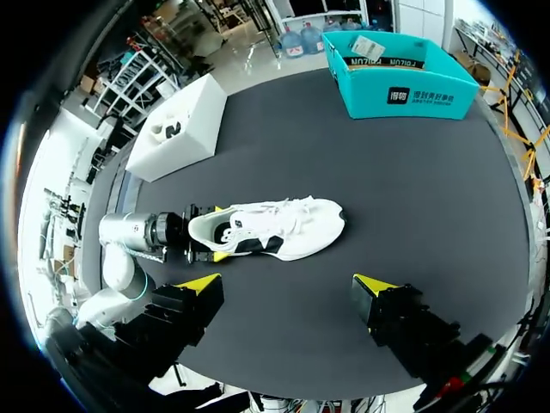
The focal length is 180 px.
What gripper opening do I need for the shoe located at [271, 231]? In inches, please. Maybe 3.9 inches.
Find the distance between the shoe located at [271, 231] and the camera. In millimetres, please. About 299 millimetres.
